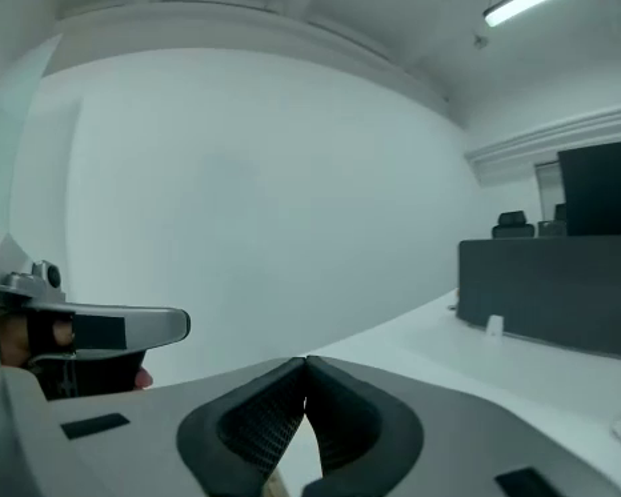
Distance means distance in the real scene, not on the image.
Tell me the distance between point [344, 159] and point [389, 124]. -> 0.78 m
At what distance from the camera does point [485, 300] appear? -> 0.44 m
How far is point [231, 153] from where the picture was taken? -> 1.09 m
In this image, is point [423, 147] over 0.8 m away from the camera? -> yep
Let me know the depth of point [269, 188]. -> 1.18 m
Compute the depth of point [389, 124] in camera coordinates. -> 1.71 m
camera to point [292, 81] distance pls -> 1.29 m
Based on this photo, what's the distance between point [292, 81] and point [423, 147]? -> 1.51 m
